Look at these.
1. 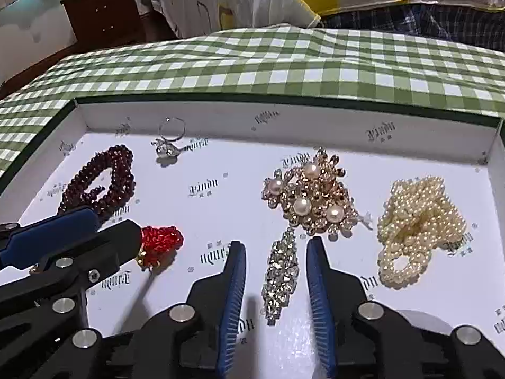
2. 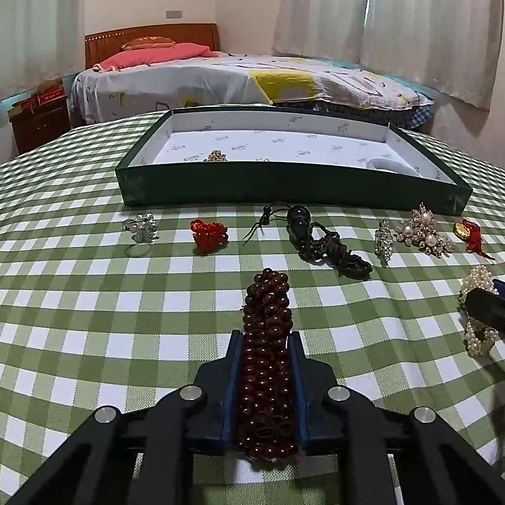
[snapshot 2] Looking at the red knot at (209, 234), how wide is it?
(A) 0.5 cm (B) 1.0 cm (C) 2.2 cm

(C) 2.2 cm

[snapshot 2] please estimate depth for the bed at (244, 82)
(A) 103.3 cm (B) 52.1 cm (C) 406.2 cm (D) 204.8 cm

(B) 52.1 cm

